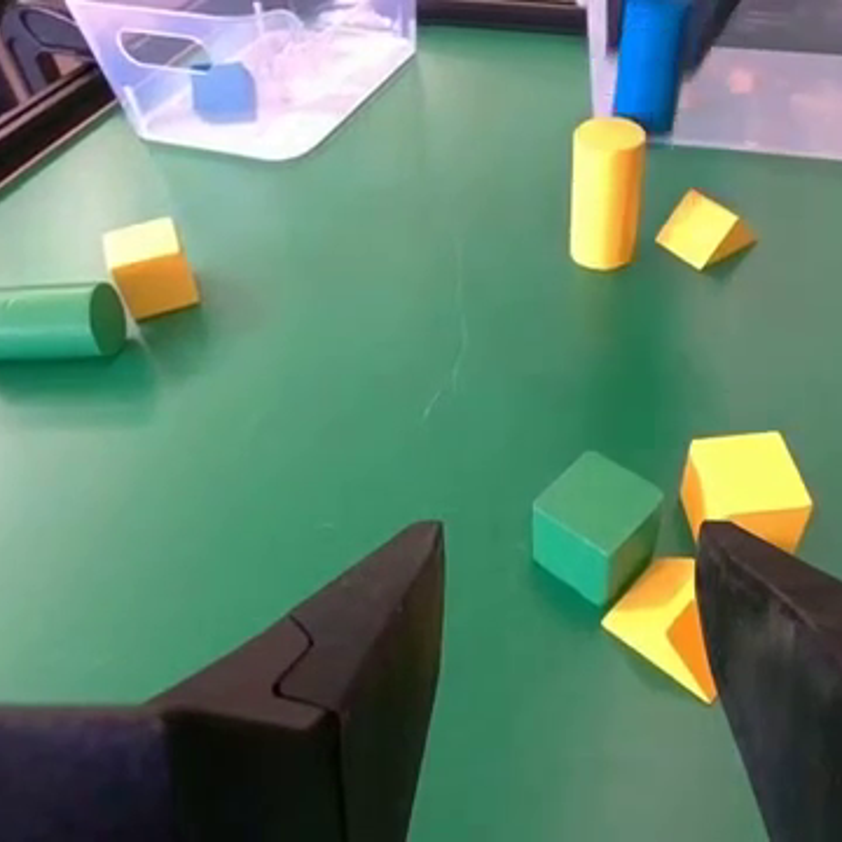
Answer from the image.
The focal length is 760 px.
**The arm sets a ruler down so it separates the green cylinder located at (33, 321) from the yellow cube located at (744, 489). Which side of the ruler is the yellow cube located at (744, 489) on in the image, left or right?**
Right

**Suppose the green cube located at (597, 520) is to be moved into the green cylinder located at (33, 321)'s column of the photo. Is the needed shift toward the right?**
No

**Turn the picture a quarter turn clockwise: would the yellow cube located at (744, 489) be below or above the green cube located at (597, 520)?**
Below

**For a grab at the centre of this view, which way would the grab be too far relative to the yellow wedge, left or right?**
Left

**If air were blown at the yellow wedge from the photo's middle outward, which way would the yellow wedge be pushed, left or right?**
Right

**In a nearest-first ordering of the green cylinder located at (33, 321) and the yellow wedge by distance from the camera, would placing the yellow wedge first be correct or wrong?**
Correct

